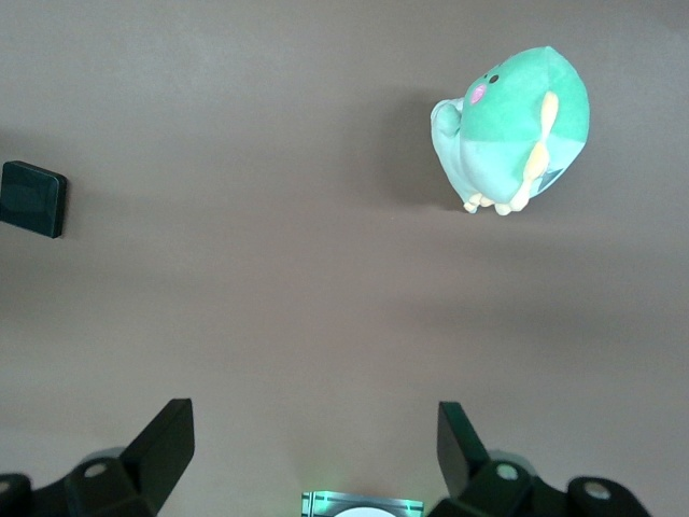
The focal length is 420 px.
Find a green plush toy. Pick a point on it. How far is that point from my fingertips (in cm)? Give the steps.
Where the fingertips would meet: at (319, 411), depth: about 16.4 cm
Green plush toy: at (508, 139), depth: about 33.2 cm
Ahead = object depth - fingertip depth = 33.2 - 16.4 = 16.8 cm
Right of the fingertips: about 14.0 cm
Down from the fingertips: about -15.6 cm
Straight-line distance = sqrt(ahead^2 + right^2 + down^2) = sqrt(16.8^2 + 14.0^2 + (-15.6)^2) = 26.9 cm
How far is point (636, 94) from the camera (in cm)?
47.7
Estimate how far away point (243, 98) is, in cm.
49.8
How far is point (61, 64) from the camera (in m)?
0.496
